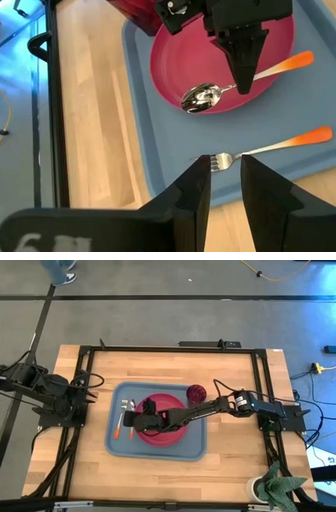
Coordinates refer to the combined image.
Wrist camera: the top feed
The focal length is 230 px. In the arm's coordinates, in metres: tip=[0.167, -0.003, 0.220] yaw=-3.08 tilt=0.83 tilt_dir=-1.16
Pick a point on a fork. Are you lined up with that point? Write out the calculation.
Fork: pixel (272, 147)
Spot straight below the gripper: (273, 206)
Gap right in the image ~ 0.009 m
Gap up in the image ~ 0.081 m
Image right, in the arm's axes = (cos(yaw), sin(yaw)) = (cos(-3.08), sin(-3.08)) = (-0.998, -0.062)
Image up, in the arm's axes = (-sin(yaw), cos(yaw)) = (0.062, -0.998)
Move = gap right * image right + gap up * image up = 0.009 * (-0.998, -0.062) + 0.081 * (0.062, -0.998) = (-0.004, -0.081) m
Target = tip + move = (0.167, -0.003) + (-0.004, -0.081) = (0.163, -0.084) m
Distance to move = sqrt((-0.004)**2 + (-0.081)**2) = 0.081 m
Lined up (within 0.02 m)? 0.081 >= 0.02, so no
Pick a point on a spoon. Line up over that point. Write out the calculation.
Spoon: pixel (219, 90)
Spot straight below the gripper: (273, 206)
Gap right in the image ~ -0.039 m
Gap up in the image ~ 0.130 m
Image right, in the arm's axes = (cos(yaw), sin(yaw)) = (cos(-3.08), sin(-3.08)) = (-0.998, -0.062)
Image up, in the arm's axes = (-sin(yaw), cos(yaw)) = (0.062, -0.998)
Move = gap right * image right + gap up * image up = -0.039 * (-0.998, -0.062) + 0.130 * (0.062, -0.998) = (0.047, -0.127) m
Target = tip + move = (0.167, -0.003) + (0.047, -0.127) = (0.214, -0.130) m
Distance to move = sqrt(0.047**2 + (-0.127)**2) = 0.135 m
Lined up already (within 0.02 m)? 0.135 >= 0.02, so no
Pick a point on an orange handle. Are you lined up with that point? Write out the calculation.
Orange handle: pixel (293, 62)
Spot straight below the gripper: (273, 206)
Gap right in the image ~ 0.053 m
Gap up in the image ~ 0.156 m
Image right, in the arm's axes = (cos(yaw), sin(yaw)) = (cos(-3.08), sin(-3.08)) = (-0.998, -0.062)
Image up, in the arm's axes = (-sin(yaw), cos(yaw)) = (0.062, -0.998)
Move = gap right * image right + gap up * image up = 0.053 * (-0.998, -0.062) + 0.156 * (0.062, -0.998) = (-0.043, -0.159) m
Target = tip + move = (0.167, -0.003) + (-0.043, -0.159) = (0.124, -0.162) m
Distance to move = sqrt((-0.043)**2 + (-0.159)**2) = 0.165 m
Lined up (within 0.02 m)? 0.165 >= 0.02, so no
